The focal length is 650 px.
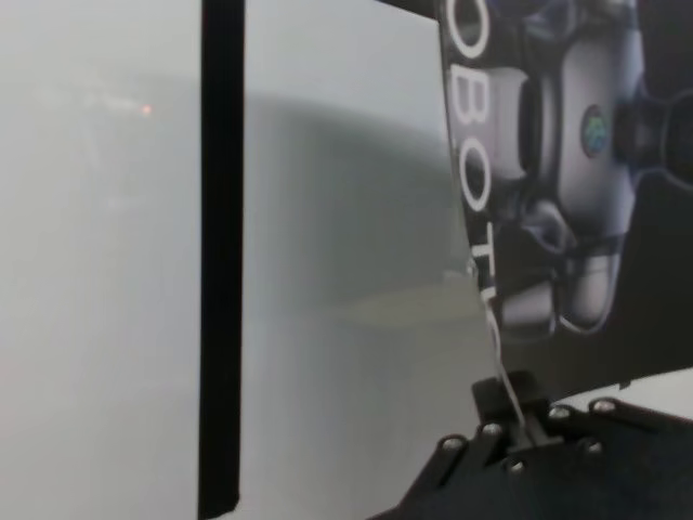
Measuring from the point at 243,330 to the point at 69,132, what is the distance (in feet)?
0.283

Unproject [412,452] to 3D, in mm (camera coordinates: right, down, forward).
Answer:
(26, 81, 295)

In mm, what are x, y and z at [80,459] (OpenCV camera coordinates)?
(-84, 57, 201)

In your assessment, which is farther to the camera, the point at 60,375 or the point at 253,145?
the point at 253,145

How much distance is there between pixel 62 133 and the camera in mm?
183

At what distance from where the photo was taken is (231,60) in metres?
0.212

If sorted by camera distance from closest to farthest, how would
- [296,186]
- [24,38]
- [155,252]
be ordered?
[24,38], [155,252], [296,186]

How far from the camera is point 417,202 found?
280 millimetres

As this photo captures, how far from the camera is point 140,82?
0.638 feet

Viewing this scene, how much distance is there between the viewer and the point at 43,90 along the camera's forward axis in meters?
0.178

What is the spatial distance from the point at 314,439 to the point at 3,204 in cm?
14.2

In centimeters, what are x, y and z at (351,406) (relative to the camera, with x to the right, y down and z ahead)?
(-0.1, 5.6, 26.9)

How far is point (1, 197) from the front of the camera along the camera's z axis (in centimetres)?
17.5

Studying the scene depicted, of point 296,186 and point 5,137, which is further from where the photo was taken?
point 296,186

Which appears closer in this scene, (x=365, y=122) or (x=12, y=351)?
(x=12, y=351)

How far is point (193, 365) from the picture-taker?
0.220m

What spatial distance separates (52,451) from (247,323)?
7.2cm

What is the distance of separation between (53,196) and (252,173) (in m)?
0.065

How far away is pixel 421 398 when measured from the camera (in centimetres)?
29.5

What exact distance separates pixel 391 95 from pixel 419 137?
0.023 m

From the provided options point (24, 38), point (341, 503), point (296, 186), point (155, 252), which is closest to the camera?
point (24, 38)

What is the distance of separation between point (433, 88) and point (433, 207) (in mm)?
50

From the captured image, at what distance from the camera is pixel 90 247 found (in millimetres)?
193
